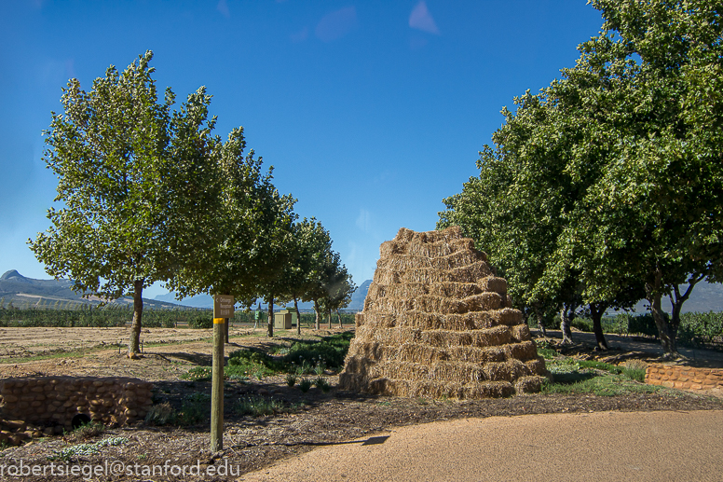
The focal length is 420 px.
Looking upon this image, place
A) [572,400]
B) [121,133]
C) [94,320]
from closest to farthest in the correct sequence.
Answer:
[572,400] < [121,133] < [94,320]

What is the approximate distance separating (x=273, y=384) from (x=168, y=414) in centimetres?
520

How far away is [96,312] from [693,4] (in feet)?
213

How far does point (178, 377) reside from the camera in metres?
14.0

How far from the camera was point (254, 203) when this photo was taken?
22.2 m

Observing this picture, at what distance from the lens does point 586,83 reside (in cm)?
1727

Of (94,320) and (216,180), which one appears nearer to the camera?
(216,180)

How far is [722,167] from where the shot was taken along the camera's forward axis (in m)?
11.9

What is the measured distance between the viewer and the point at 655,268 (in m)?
16.9

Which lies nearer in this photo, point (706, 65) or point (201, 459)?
point (201, 459)

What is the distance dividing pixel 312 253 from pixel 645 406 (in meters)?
26.1

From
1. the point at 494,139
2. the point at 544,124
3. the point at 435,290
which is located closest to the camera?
the point at 435,290

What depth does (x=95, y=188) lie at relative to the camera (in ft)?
50.1

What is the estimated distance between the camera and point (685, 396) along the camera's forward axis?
1103 cm

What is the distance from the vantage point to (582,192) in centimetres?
1639

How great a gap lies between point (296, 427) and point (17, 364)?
38.7 feet

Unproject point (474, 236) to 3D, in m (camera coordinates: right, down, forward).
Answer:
(8.07, -0.33, 30.28)

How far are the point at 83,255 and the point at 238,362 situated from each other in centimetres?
654

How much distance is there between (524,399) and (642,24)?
574 inches

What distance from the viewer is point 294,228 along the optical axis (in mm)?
34562

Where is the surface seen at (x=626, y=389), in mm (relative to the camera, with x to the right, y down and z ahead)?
(7391, 4130, 11844)

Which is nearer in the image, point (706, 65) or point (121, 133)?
point (706, 65)

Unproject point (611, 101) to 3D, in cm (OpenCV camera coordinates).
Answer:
(905, -506, 1538)
